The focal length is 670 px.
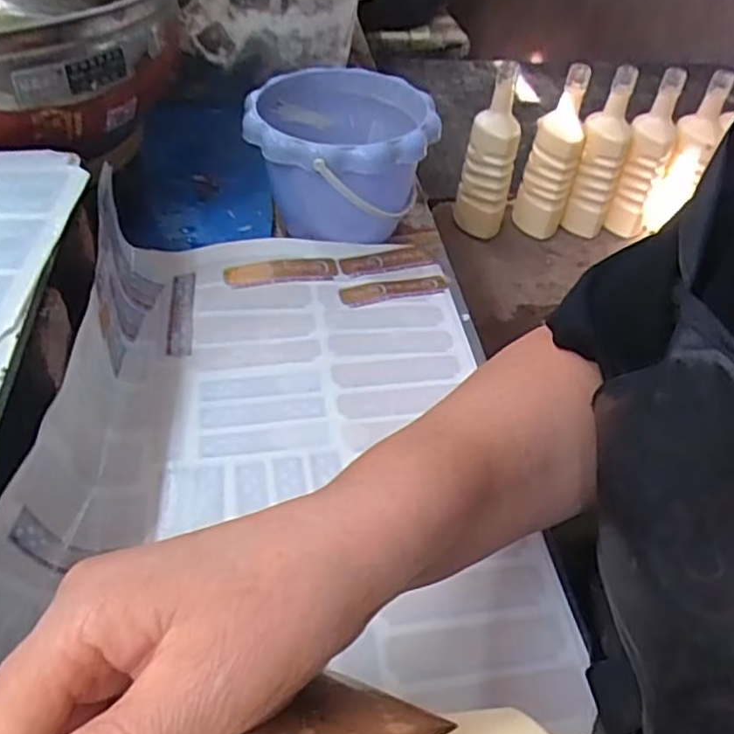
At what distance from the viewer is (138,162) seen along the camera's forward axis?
61.8 centimetres

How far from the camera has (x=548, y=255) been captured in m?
1.085

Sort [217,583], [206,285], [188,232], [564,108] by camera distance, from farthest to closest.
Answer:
[564,108] > [188,232] > [206,285] > [217,583]

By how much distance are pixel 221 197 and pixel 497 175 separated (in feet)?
1.724

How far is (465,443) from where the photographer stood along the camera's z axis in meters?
0.254

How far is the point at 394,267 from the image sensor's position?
0.565m

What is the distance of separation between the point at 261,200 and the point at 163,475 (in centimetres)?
29.5

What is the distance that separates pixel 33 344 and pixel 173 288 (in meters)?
0.203

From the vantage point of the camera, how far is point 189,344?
487 millimetres

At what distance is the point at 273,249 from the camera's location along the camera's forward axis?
21.13 inches

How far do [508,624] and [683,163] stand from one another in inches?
36.34

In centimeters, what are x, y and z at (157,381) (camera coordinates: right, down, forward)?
(-14.6, 1.0, 46.5)

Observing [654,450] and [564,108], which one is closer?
[654,450]

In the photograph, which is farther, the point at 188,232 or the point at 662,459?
the point at 188,232

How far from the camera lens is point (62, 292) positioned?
36.2 centimetres

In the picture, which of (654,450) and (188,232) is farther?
(188,232)

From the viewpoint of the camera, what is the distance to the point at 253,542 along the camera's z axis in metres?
0.191

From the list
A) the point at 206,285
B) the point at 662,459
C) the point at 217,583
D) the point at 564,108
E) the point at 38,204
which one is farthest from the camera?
the point at 564,108

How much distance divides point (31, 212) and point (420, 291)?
0.968 feet

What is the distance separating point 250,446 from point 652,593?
0.263m

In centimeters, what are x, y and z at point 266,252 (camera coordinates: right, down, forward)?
(-8.1, -9.1, 53.5)

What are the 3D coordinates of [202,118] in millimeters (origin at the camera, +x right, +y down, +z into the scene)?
(-181, -274, 736)

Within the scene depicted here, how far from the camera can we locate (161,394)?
45.8 cm
